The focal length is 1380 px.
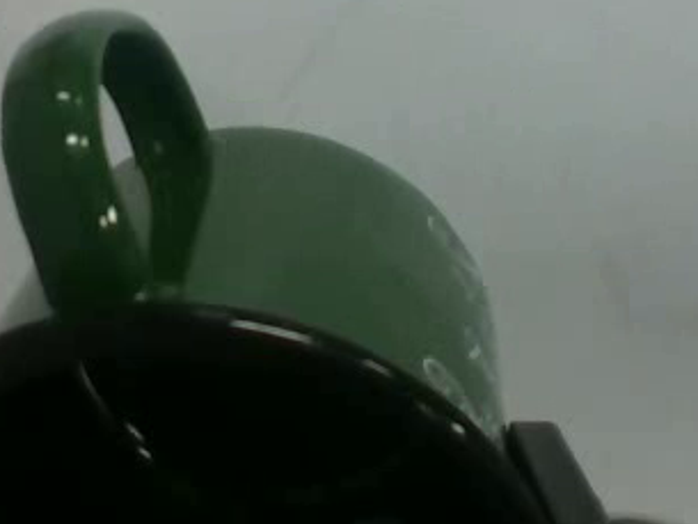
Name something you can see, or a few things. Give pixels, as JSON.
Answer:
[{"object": "green mug", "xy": [287, 296]}]

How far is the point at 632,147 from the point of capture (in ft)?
0.958

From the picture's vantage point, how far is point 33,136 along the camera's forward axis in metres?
0.134

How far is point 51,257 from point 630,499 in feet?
0.620

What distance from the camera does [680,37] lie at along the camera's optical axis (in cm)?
29.0

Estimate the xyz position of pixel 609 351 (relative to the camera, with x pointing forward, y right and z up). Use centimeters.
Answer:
(29.4, 5.4, -1.9)

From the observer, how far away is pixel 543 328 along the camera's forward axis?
29.5 cm

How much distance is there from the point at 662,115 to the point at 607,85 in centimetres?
1.3

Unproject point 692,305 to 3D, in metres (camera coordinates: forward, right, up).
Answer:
(0.292, 0.071, -0.009)

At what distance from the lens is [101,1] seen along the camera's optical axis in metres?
0.297

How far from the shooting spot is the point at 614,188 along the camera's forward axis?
293mm

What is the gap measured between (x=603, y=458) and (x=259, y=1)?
12.1cm

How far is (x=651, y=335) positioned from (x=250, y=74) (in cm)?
10.1

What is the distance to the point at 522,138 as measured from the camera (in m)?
0.294

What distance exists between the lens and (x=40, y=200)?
134mm
